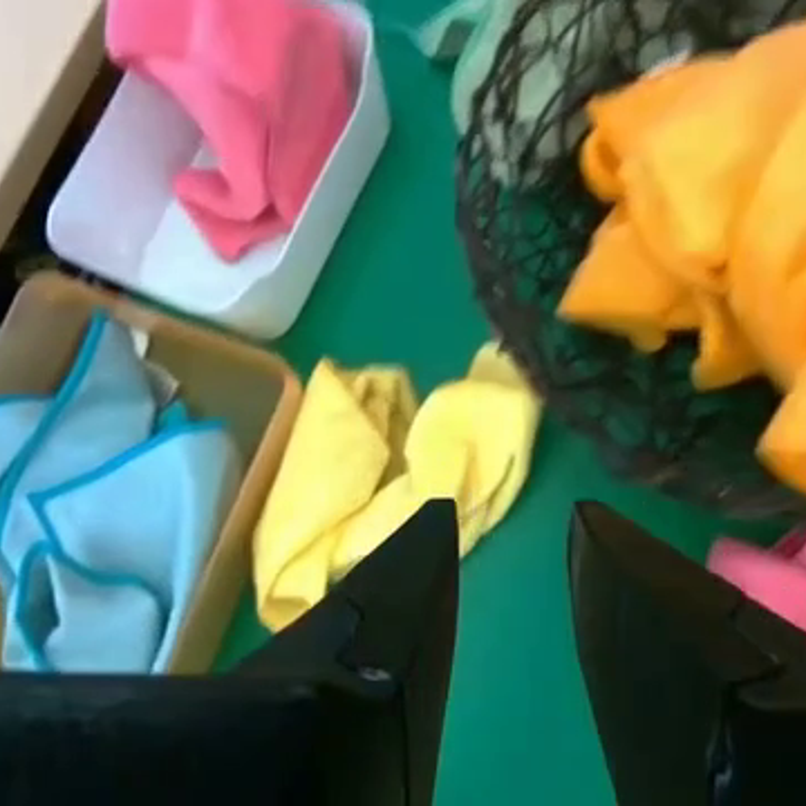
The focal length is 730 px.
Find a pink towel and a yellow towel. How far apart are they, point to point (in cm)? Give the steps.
Pink towel: at (247, 59), depth ≈ 38.5 cm
Yellow towel: at (381, 457), depth ≈ 39.1 cm
Gap in the image plane ≈ 22.5 cm
Depth gap = 39.1 - 38.5 = 0.6 cm
Straight-line distance = sqrt(gap in the image plane^2 + depth gap^2) = sqrt(22.5^2 + 0.6^2) = 22.5 cm
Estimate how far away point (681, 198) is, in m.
0.322
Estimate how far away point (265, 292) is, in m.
0.409
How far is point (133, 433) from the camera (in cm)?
42.5
